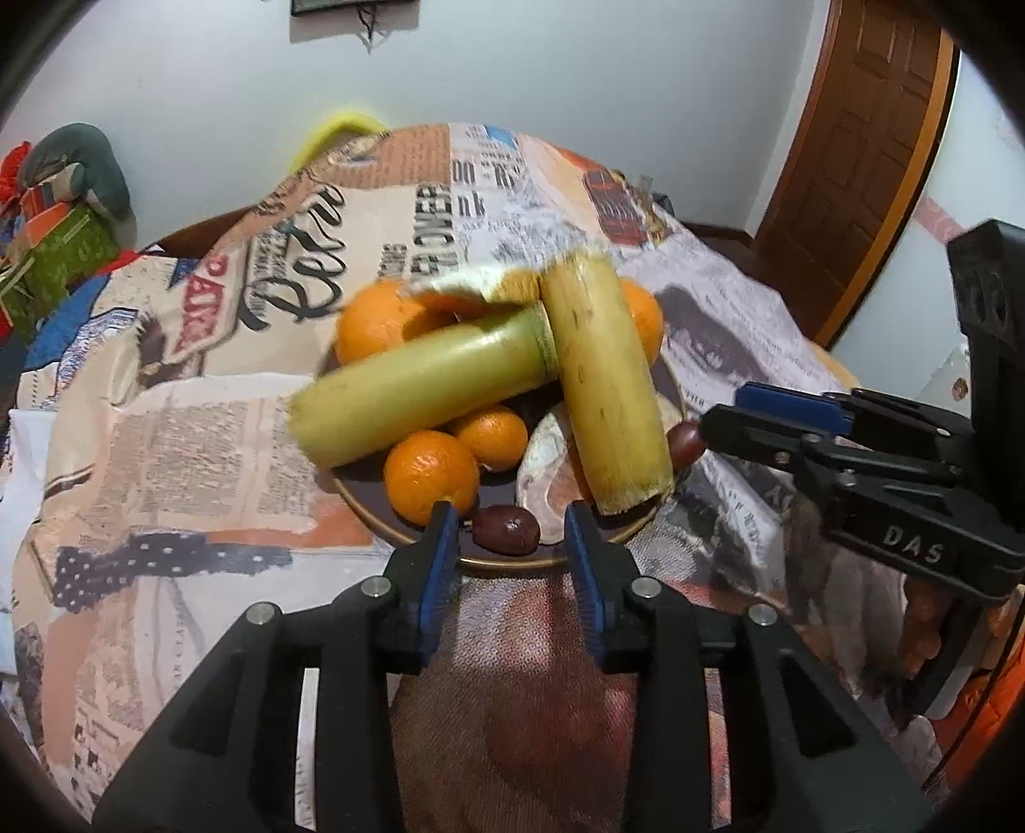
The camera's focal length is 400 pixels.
**Could you tell me whether the red date would fit into a gap 60 mm wide?**
yes

**How far does the dark plate lie from the point of view of this shot? A rough figure will do.**
148 mm

**Looking at this photo, what's the depth of the red date? A rough figure will do.**
142 mm

